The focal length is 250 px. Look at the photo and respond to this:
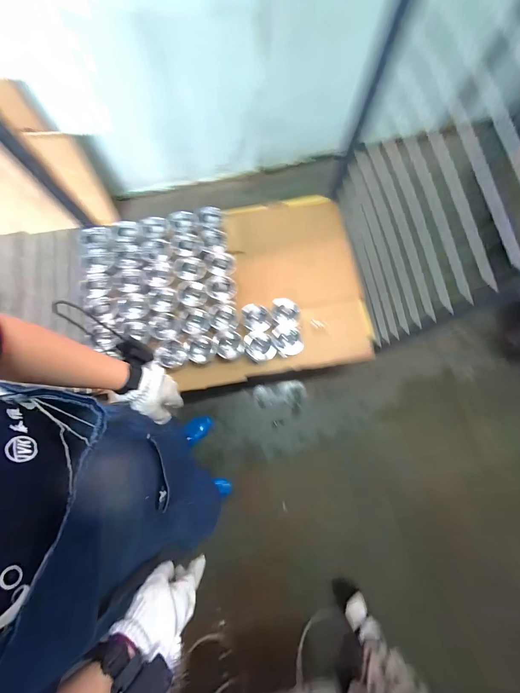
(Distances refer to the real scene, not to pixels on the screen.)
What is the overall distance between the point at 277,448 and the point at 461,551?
846 mm

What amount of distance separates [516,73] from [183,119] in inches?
62.42

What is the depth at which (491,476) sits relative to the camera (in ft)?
3.72

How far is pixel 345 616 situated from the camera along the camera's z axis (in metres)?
0.97

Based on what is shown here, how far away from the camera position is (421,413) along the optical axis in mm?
1363

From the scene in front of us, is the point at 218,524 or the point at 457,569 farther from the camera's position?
the point at 218,524

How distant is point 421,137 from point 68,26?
1555mm

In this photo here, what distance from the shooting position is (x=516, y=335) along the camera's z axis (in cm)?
117.3

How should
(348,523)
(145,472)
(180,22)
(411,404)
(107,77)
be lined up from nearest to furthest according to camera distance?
(145,472)
(180,22)
(107,77)
(348,523)
(411,404)

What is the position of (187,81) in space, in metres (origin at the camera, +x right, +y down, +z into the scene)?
(-0.272, -0.998, 0.953)

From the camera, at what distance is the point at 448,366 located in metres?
1.34

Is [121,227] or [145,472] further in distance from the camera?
[121,227]

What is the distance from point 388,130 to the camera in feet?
4.79

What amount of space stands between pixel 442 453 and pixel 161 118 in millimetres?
2040

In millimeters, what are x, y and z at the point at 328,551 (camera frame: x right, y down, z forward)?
(319, 949, 1171)

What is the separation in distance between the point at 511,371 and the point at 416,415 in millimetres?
464

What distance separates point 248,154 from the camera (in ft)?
4.74

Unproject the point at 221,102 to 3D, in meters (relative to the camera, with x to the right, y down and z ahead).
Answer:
(-0.168, -1.077, 1.115)

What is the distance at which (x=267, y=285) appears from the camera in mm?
1044

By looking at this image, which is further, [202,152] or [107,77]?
[202,152]

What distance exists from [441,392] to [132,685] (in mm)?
1533

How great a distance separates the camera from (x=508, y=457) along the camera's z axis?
1135 millimetres

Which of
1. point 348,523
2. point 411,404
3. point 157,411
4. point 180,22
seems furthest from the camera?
point 411,404
